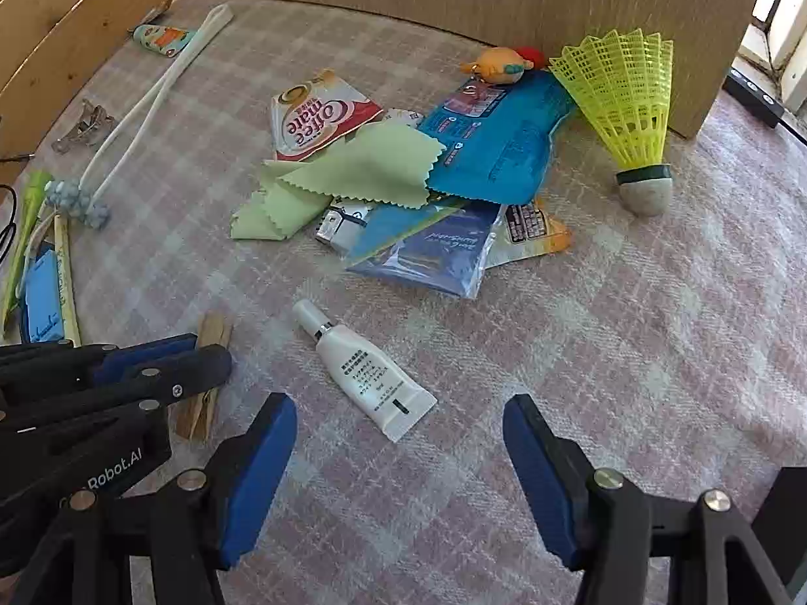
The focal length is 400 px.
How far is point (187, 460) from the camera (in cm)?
16.4
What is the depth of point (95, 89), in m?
0.31
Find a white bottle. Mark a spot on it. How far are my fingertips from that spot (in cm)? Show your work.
Where the fingertips would meet: pixel (402, 405), depth: about 12.9 cm
White bottle: pixel (366, 373), depth: about 15.7 cm
Ahead = object depth - fingertip depth = 15.7 - 12.9 = 2.8 cm
Right of the fingertips: about -1.4 cm
Down from the fingertips: about -0.5 cm
Distance = sqrt(ahead^2 + right^2 + down^2) = sqrt(2.8^2 + (-1.4)^2 + (-0.5)^2) = 3.2 cm
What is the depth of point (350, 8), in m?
0.25
